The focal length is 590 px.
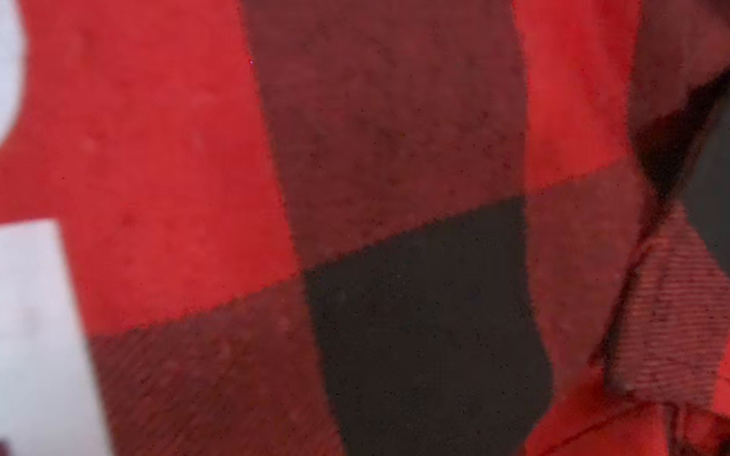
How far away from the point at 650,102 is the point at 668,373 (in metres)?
0.050

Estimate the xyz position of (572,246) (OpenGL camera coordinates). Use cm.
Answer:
(3.7, -0.3, -10.1)

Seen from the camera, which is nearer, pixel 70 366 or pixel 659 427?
pixel 70 366

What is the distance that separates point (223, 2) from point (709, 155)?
9.6 cm

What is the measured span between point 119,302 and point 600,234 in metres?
0.080

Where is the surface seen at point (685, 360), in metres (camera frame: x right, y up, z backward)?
(0.064, -0.025, -0.109)

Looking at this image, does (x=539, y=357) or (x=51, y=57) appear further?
(x=539, y=357)

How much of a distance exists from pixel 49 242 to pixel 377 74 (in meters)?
0.046

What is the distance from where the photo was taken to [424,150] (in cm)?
8.7

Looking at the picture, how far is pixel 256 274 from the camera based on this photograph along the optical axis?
75mm

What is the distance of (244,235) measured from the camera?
0.075m

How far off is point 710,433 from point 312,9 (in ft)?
0.364

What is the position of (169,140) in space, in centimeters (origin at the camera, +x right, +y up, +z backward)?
(-2.3, 0.9, -7.3)

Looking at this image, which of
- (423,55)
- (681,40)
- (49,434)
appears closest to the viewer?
(49,434)

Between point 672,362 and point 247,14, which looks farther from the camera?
point 672,362

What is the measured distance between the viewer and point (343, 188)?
81mm

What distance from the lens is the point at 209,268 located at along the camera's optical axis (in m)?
0.072

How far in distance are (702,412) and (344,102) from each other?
0.310 feet

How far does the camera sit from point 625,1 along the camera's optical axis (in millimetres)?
114

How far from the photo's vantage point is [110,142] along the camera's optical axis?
0.234 ft

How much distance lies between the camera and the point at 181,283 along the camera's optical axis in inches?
2.79

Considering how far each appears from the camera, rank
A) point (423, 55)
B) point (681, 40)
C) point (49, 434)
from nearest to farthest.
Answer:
point (49, 434) → point (423, 55) → point (681, 40)

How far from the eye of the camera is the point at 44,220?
0.222 feet
